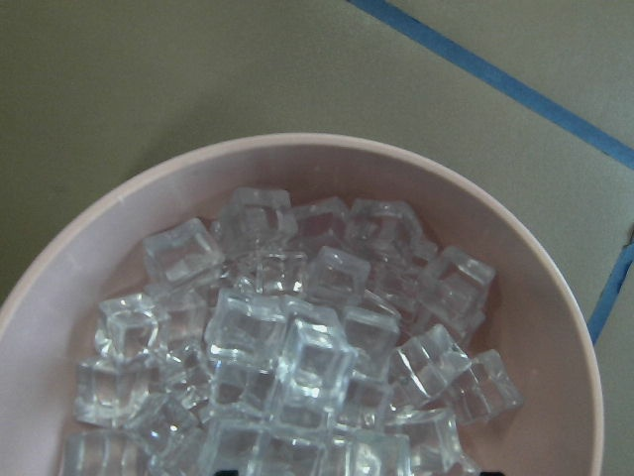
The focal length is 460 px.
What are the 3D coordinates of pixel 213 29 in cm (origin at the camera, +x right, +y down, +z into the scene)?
(-5.2, -10.3, 22.7)

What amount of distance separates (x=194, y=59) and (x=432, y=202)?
0.462 feet

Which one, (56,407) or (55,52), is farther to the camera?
(55,52)

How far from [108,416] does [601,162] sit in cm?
28.1

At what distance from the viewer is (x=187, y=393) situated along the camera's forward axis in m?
0.180

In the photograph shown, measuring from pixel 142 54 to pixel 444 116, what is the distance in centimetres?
15.7

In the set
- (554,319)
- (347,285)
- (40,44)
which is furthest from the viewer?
(40,44)

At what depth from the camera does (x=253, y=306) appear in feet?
0.568

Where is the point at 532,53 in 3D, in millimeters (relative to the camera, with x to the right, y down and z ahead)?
(118, -101, 252)

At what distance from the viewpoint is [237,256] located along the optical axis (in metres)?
0.186

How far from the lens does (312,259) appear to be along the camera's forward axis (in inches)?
7.47

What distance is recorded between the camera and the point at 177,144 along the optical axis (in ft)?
0.746

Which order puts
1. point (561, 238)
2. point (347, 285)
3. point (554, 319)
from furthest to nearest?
point (561, 238), point (347, 285), point (554, 319)

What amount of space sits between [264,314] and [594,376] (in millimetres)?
117

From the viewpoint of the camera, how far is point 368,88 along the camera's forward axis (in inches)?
9.43

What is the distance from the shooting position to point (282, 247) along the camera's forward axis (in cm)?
18.8

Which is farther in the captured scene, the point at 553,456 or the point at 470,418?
the point at 470,418

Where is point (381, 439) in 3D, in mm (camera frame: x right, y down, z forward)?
(24, 77, 173)

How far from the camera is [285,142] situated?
0.135 meters

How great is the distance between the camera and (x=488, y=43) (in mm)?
248

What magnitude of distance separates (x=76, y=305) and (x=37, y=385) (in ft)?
0.093

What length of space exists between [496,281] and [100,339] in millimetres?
156

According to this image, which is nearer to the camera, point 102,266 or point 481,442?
point 102,266
